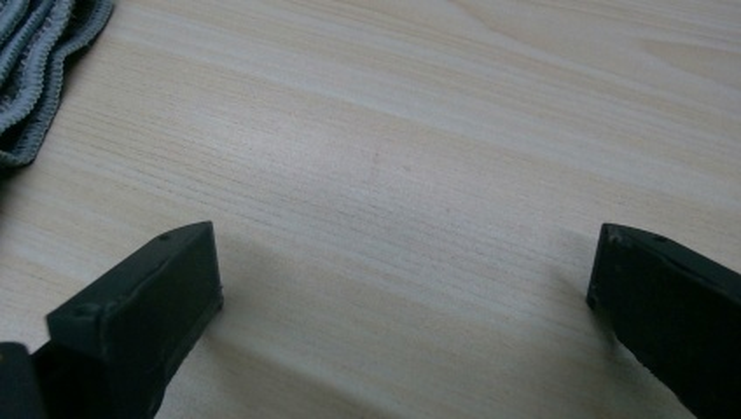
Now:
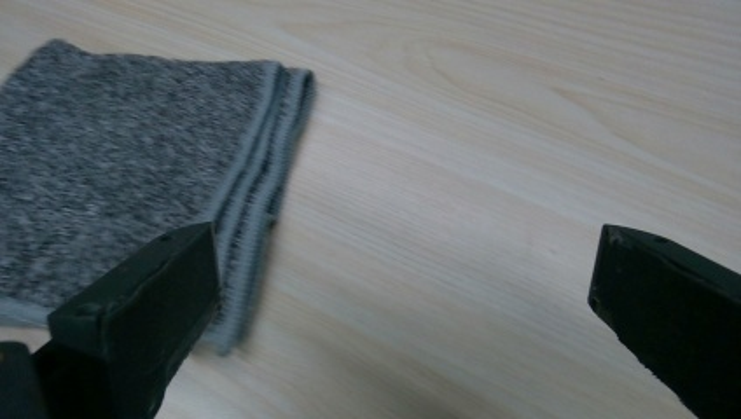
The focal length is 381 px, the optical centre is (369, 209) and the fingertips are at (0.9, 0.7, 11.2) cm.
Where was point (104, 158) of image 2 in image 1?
out of view
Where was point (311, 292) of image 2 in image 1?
[64, 253]
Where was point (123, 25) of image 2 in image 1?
out of view
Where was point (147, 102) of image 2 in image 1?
out of view
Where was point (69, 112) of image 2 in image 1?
out of view
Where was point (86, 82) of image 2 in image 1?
out of view
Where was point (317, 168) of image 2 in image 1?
[100, 94]
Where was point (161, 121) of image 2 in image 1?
out of view
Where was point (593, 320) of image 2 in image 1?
[461, 251]
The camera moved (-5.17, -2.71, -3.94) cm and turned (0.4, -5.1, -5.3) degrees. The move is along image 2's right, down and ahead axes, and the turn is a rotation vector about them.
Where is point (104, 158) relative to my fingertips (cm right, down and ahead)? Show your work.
Same point in image 1: out of view, so can't triangulate
Depth ≈ 17.0 cm
Right of the camera ≈ -12.0 cm
Down from the camera ≈ -2.3 cm
From the fingertips = (right, down, depth) − fingertips = (-12.0, -2.3, 17.0) − (0.9, 0.7, 11.2) = (-12.9, -3.0, 5.8) cm
Would the fingertips close on that exact spot? no
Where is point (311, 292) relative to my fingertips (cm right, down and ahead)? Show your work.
Same point in image 1: (64, 253)
Lens distortion: small
Without the rotation = (64, 253) rotated by (-0.4, 5.1, 5.3) degrees = (113, 228)
Parallax in x = 113 − 311 = -198 px
Pixels from centre = 113 − 369 = -256 px
Depth = (focal length × move right − pixels from centre × move ahead) / parallax = (381 × (-5.17) − (-256) × (-3.94)) / (-198) = (-1969.77 − 1008.64) / (-198) = -2978.41 / (-198) = 15.0 cm
Right of the camera = (x − centre x) × depth / focal length = (311 − 369) × 15.0 / 381 = -2.3 cm
Down from the camera = (y − centre y) × depth / focal length = (292 − 209) × 15.0 / 381 = 3.3 cm
From the fingertips = (right, down, depth) − fingertips = (-2.3, 3.3, 15.0) − (0.9, 0.7, 11.2) = (-3.2, 2.6, 3.8) cm
Would the fingertips close on that exact spot? no
